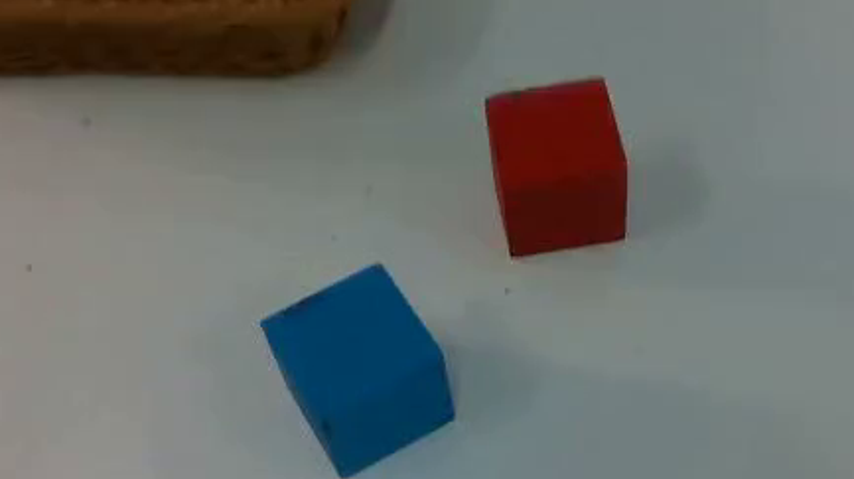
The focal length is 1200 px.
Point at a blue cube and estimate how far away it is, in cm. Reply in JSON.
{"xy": [359, 363], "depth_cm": 42.1}
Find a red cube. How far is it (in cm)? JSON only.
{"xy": [557, 152], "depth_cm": 46.2}
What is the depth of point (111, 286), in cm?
50.3
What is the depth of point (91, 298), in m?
0.50
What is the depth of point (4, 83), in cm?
56.7
